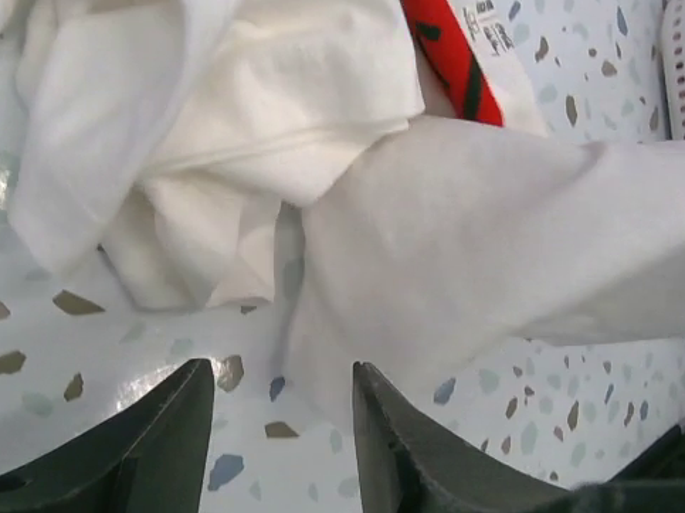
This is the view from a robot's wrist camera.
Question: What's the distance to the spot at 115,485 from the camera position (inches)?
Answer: Approx. 2.8 inches

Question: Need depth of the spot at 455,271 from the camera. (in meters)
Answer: Approx. 0.191 meters

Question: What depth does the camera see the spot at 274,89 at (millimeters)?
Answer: Approx. 182 millimeters

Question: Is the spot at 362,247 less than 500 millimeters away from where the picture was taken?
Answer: Yes

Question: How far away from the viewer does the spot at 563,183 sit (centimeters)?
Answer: Approx. 17.7 centimeters

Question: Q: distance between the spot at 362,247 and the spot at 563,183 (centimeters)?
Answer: Approx. 7.5 centimeters

